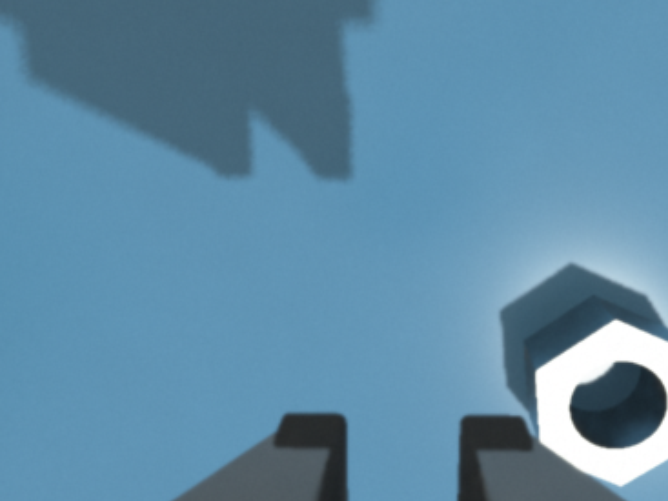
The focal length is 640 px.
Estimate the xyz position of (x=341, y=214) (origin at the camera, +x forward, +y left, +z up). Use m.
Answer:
(0.167, -0.003, 0.009)

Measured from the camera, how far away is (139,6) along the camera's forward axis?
0.530 ft

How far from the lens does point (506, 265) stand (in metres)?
0.165

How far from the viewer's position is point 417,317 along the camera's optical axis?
0.171 m

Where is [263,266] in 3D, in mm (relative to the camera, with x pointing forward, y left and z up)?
(174, 18, -4)

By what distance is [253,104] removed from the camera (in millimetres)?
163

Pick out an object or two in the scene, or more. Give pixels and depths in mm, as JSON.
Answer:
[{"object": "nut", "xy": [627, 423], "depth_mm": 160}]

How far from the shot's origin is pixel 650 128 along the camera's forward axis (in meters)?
0.152

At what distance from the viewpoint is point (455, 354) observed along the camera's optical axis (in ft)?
0.566

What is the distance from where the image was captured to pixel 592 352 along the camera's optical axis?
0.146 m

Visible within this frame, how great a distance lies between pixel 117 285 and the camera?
0.180 metres
